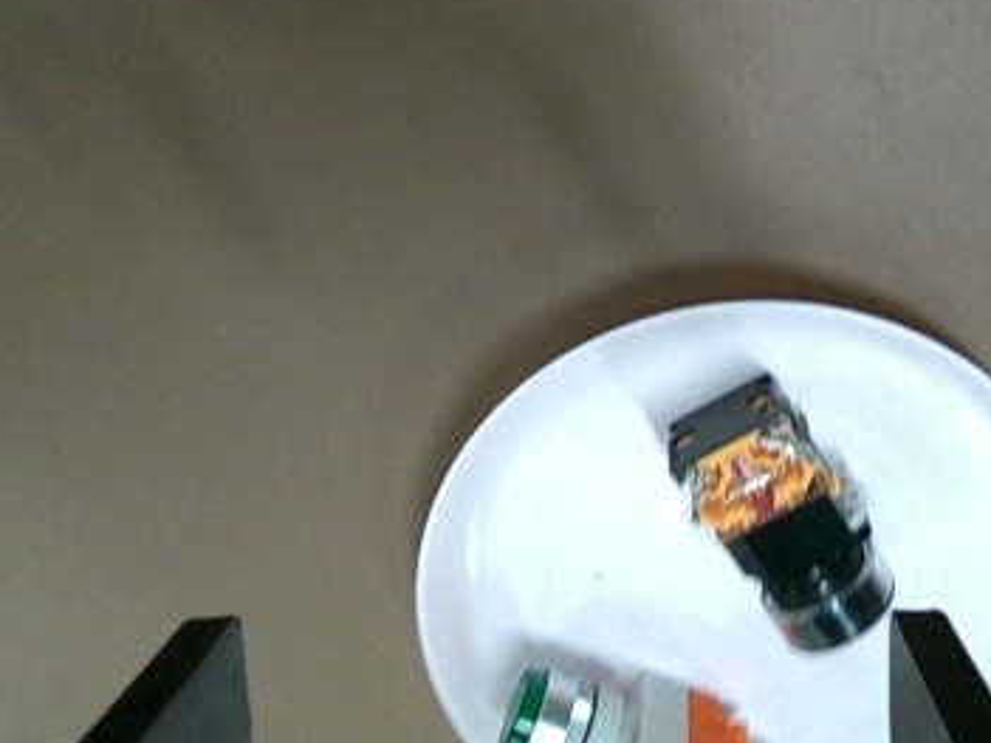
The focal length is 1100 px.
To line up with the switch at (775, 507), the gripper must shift right.
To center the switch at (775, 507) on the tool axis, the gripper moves 4.6 cm right and 2.2 cm down.
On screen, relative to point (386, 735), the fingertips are higher.
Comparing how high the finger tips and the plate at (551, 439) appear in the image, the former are lower.
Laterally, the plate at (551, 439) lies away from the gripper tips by 1.2 cm left.
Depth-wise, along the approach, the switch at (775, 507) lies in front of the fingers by 10.9 cm.
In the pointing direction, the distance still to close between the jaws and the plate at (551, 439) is 13.3 cm.
